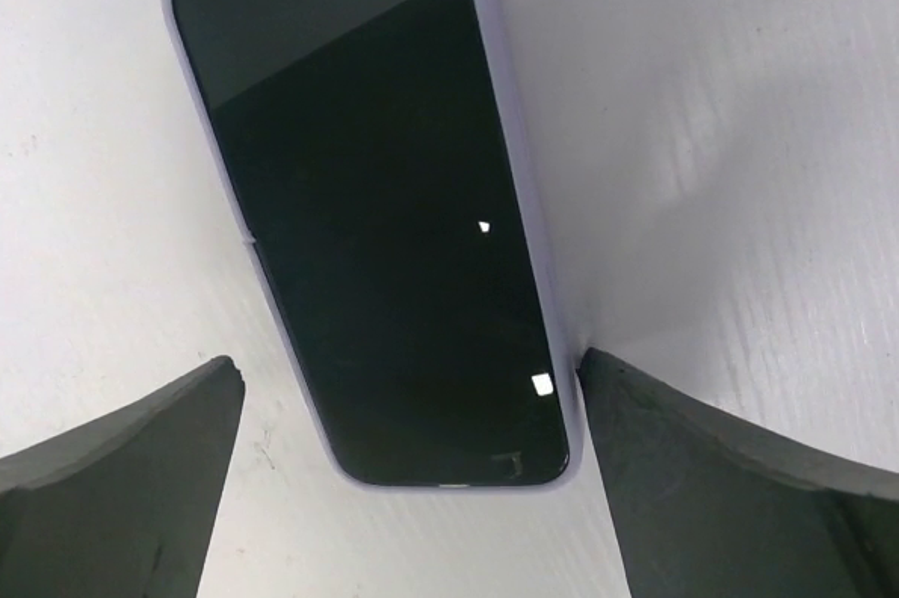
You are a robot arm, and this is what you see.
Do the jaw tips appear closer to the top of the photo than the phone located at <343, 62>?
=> no
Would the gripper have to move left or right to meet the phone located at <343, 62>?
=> left
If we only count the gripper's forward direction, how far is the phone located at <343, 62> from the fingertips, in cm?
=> 4.2
